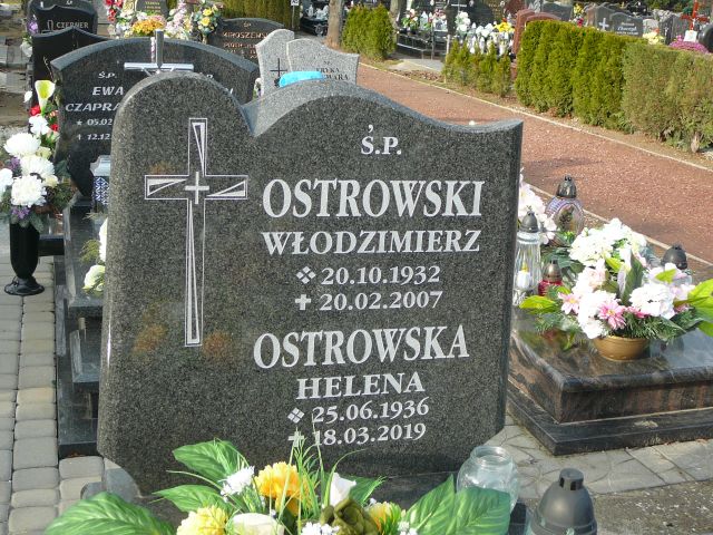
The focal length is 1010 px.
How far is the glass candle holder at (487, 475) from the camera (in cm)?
176.0
